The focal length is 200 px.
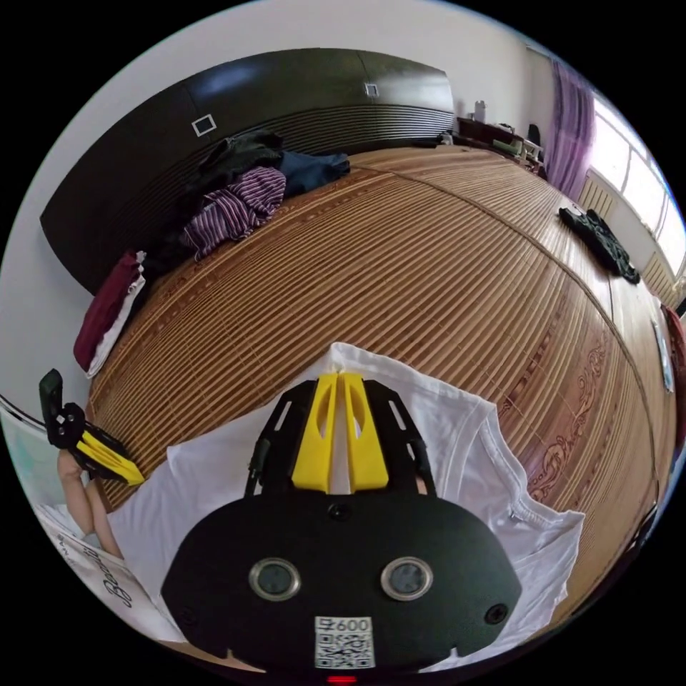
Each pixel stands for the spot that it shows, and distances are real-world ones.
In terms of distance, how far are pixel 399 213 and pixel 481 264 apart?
21.4cm

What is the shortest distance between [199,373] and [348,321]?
26.4cm

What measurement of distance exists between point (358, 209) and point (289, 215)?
17.5 cm

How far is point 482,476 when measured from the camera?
172 millimetres

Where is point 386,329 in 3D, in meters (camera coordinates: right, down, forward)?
(0.065, -0.031, 0.274)

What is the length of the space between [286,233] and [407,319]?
13.25 inches

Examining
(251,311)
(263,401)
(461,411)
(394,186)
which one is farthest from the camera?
(394,186)

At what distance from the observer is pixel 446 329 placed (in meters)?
0.26

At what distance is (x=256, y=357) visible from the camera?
11.36 inches

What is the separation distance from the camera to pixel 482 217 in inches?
13.70

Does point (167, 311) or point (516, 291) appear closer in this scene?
point (516, 291)

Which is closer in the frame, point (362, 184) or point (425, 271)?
point (425, 271)

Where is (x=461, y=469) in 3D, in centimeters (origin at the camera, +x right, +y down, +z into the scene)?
(14.2, 13.5, 18.5)

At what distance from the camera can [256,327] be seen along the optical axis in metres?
0.31

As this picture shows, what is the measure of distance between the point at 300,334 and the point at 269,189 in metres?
0.47

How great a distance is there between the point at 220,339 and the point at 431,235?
1.448 feet

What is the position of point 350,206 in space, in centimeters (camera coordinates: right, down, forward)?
(2.7, -35.5, 41.6)

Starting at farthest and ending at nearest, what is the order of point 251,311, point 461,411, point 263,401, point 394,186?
point 394,186 → point 251,311 → point 263,401 → point 461,411

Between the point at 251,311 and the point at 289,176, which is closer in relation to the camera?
the point at 251,311

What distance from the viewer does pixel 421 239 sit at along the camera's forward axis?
13.21 inches

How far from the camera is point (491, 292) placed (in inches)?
10.57

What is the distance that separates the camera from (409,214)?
0.37 metres

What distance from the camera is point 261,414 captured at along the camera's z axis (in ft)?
0.80
